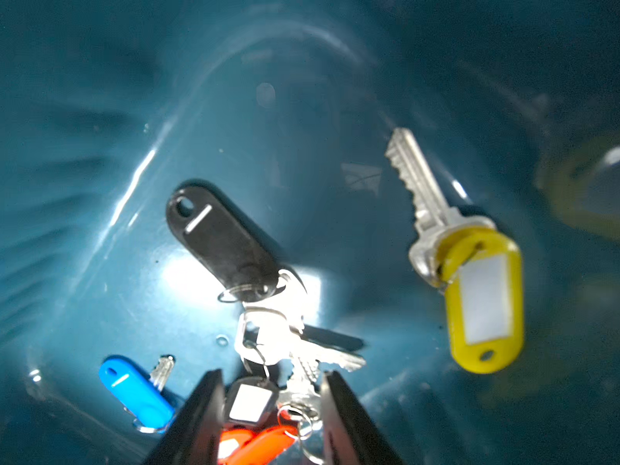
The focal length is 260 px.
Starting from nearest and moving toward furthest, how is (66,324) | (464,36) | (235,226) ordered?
(464,36) → (235,226) → (66,324)

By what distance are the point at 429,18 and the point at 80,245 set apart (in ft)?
0.45

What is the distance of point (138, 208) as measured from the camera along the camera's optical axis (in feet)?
0.31

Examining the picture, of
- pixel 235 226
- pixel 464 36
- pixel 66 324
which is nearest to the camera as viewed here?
pixel 464 36

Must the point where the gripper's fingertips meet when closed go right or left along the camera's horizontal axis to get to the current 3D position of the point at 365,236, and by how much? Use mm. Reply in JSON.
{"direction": "right", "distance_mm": 30}

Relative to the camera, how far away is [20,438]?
11.4 centimetres

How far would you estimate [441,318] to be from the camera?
109 millimetres

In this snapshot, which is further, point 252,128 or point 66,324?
point 66,324

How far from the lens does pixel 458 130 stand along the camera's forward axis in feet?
0.27

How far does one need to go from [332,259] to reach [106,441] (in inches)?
6.59

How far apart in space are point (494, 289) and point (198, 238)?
10.3 centimetres

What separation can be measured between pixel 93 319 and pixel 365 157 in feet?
0.47

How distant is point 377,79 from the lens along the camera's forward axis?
3.01 inches

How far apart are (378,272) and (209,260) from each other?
65 millimetres

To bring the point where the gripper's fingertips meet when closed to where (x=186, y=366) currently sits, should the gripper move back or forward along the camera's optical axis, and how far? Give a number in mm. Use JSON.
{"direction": "forward", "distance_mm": 31}

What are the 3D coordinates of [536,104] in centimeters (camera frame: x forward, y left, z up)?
(7.8, -6.0, 3.2)

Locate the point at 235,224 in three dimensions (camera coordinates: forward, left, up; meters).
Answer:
(0.092, 0.028, 0.002)

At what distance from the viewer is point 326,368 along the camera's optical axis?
0.392 feet

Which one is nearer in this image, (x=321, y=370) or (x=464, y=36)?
(x=464, y=36)

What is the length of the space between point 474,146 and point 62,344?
197mm

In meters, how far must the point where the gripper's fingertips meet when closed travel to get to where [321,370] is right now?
0.03

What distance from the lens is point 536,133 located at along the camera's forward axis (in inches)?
3.18

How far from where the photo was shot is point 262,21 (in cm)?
6.9

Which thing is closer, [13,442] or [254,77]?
[254,77]

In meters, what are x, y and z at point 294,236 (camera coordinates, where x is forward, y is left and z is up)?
(0.097, 0.007, -0.002)

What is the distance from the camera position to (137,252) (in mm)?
102

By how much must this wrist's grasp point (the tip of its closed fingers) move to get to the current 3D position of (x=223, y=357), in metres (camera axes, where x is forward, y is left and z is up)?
(0.027, 0.032, -0.005)
